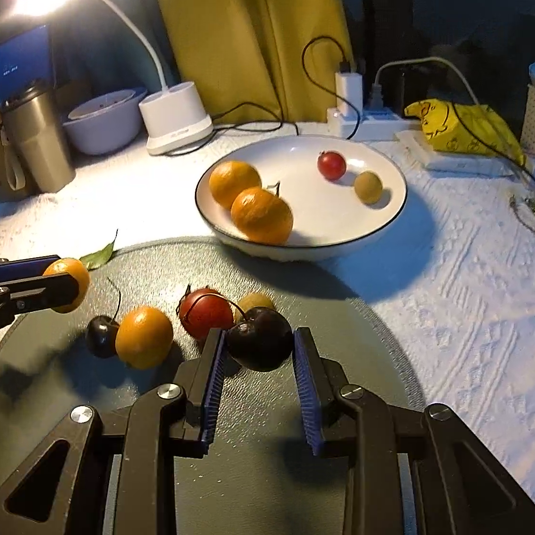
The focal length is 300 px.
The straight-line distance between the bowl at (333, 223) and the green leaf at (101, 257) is 201 mm.
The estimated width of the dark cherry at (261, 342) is 24 mm.
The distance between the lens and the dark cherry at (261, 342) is 111 mm.
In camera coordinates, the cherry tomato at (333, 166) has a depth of 258 mm.
